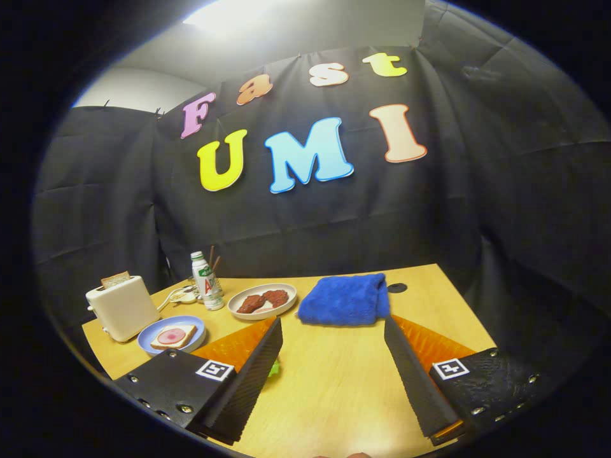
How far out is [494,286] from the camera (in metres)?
0.415

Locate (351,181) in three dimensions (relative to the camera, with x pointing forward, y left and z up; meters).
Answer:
(0.581, -0.132, 0.162)

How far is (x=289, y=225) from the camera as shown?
2.164 ft

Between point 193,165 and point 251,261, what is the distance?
0.550 metres

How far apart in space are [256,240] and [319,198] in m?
0.278

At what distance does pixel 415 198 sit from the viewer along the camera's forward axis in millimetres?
530

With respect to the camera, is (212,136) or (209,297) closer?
(209,297)

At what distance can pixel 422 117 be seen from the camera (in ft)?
1.447

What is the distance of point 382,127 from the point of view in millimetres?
503

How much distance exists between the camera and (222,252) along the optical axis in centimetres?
75.8

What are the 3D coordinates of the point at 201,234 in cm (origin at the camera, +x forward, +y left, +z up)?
(78.6, 44.3, -2.4)

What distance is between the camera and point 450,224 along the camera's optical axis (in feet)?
1.647

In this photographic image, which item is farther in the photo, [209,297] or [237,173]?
[237,173]

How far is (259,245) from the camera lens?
702 mm

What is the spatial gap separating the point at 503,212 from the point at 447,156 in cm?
27.0

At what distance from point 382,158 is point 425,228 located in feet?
0.904

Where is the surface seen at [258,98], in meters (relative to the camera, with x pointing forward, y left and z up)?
(0.604, 0.199, 0.558)

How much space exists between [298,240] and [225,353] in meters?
0.578

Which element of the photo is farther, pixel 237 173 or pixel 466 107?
pixel 237 173

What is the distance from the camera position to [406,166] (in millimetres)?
519

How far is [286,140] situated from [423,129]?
1.435 ft
